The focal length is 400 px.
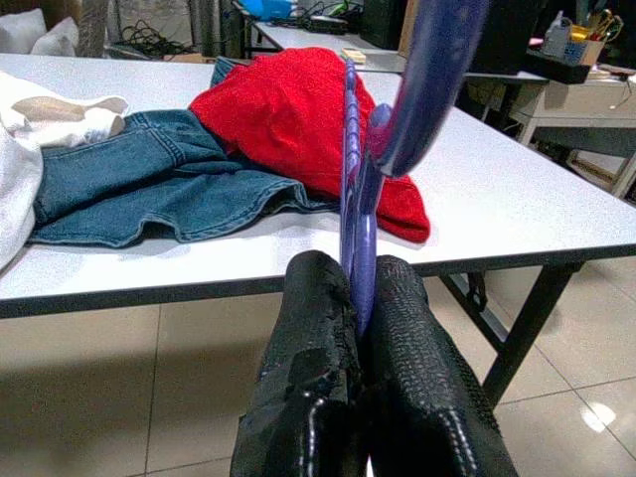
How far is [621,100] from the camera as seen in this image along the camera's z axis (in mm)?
1181

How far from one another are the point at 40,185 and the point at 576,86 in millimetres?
1296

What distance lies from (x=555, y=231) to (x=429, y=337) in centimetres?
39.4

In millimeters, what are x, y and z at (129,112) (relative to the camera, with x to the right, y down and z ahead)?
(-250, -163, 527)

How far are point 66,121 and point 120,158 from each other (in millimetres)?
66

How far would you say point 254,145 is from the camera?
37.2cm

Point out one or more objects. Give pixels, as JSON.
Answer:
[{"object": "purple hanger", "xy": [362, 169]}]

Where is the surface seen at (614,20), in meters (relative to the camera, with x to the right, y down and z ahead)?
(0.830, -0.607, 1.124)

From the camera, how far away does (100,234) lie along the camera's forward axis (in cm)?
29.5

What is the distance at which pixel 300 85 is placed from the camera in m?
0.378

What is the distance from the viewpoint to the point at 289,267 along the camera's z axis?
8.5 cm

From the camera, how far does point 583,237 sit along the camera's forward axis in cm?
39.1

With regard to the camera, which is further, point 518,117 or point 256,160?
point 518,117

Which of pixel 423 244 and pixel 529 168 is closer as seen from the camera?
pixel 423 244

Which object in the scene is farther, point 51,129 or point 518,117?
point 518,117

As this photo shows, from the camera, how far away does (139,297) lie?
0.266 metres

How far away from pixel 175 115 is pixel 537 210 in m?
0.392

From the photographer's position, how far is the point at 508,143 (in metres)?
0.602
